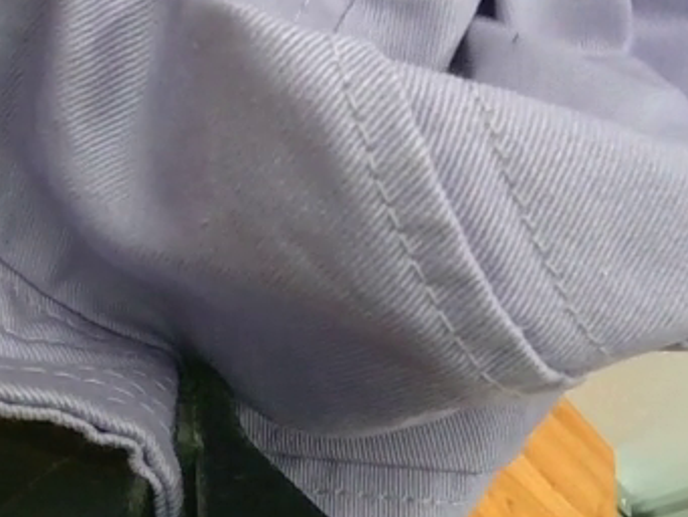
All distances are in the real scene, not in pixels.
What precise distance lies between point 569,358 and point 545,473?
553mm

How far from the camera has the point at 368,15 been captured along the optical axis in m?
0.129

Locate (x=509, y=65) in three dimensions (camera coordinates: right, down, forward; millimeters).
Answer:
(24, -29, 136)

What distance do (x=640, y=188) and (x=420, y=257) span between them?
2.6 cm

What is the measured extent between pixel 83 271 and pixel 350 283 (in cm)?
3.8

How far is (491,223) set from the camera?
9.5 centimetres

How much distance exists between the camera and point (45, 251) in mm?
109

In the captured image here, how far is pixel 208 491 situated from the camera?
0.286ft

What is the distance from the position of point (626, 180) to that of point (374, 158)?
29 millimetres

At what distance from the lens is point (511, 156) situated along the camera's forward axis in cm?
9.4

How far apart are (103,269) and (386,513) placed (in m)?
0.061

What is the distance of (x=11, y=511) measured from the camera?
80mm

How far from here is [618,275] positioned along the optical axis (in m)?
0.101

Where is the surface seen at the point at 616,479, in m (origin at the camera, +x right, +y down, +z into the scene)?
(0.220, 0.182, 0.747)

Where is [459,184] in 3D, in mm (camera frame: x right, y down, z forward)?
(11, -8, 93)

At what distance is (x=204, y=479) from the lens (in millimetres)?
91

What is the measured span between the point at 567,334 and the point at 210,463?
0.042 meters

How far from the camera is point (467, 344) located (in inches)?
3.92
